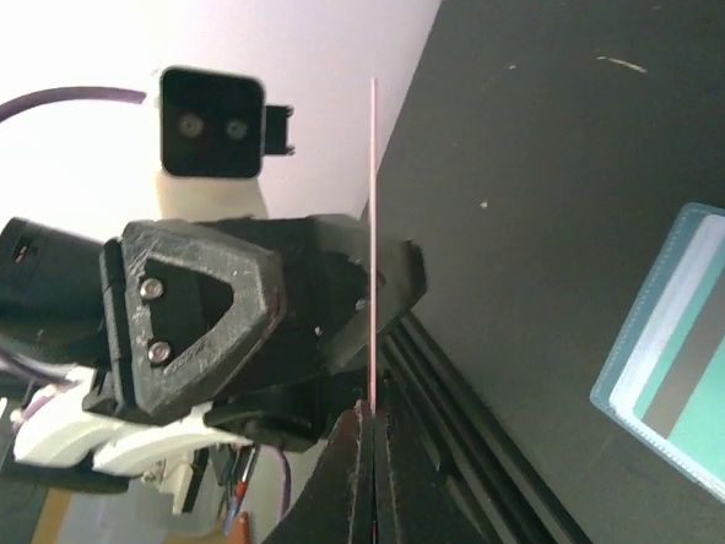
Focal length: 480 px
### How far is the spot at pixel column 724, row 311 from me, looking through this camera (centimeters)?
Maybe 18.3 centimeters.

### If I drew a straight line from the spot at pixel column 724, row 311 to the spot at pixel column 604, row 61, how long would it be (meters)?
roughly 0.174 meters

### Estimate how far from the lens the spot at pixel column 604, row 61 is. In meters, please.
Roughly 0.285 meters.

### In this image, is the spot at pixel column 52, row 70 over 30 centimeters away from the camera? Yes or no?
Yes

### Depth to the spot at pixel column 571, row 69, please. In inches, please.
About 12.2 inches.

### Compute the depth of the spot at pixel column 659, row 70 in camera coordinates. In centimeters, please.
About 24.8 centimeters.

